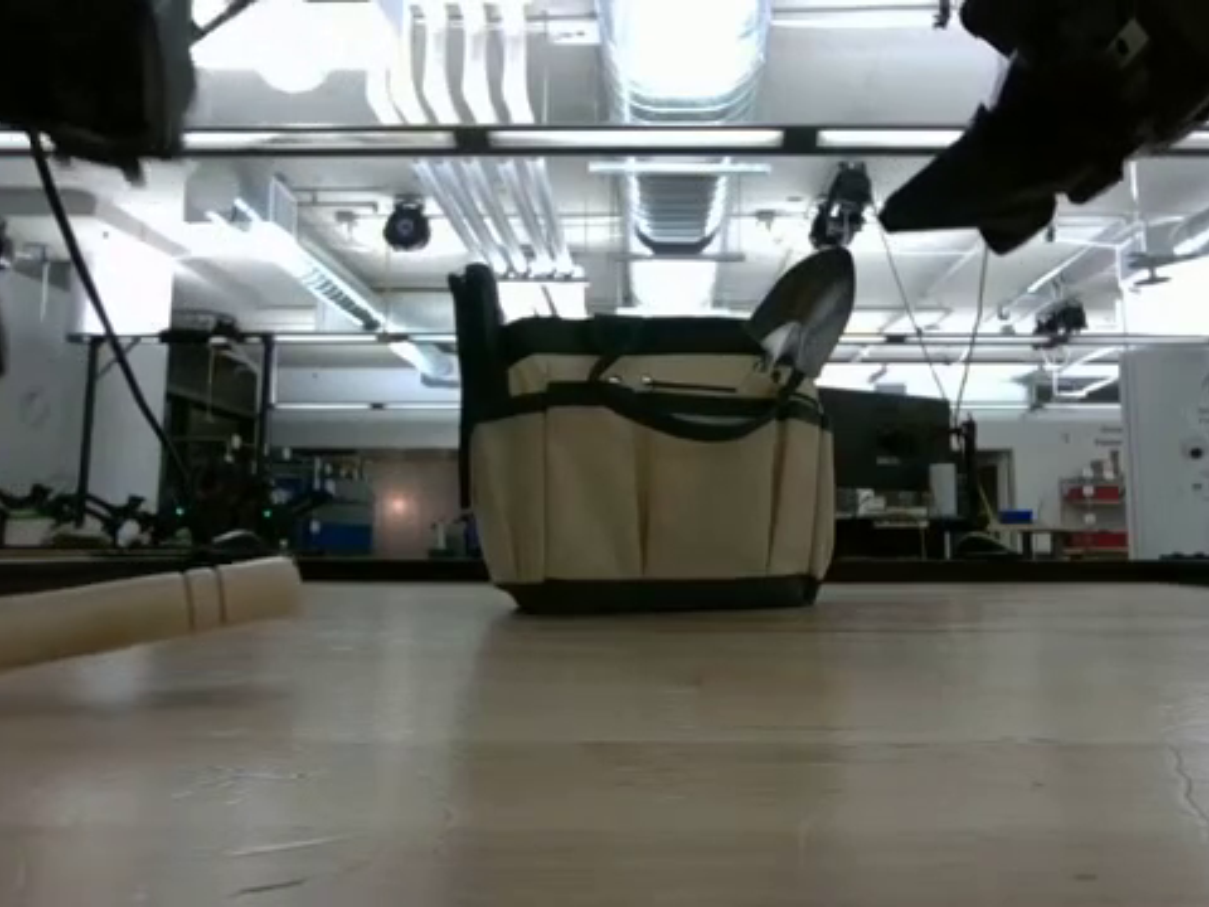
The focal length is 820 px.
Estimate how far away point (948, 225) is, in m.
0.375
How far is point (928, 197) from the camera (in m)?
0.351
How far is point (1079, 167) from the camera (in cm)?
32.9
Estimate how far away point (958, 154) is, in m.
0.347
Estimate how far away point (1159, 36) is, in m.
0.272
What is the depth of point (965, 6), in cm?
38.3
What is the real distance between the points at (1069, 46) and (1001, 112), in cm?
4.4
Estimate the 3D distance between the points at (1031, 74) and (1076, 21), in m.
0.035
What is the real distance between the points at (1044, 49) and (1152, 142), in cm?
6.4
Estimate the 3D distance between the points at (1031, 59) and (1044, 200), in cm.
10.7
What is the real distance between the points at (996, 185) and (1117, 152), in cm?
5.8
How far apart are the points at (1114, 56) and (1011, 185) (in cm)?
5.6
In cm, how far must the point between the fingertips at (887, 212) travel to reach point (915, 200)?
1.5
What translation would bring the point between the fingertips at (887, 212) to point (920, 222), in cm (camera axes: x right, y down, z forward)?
1.6, 0.3, 0.4
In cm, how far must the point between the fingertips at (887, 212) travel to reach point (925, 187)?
1.9
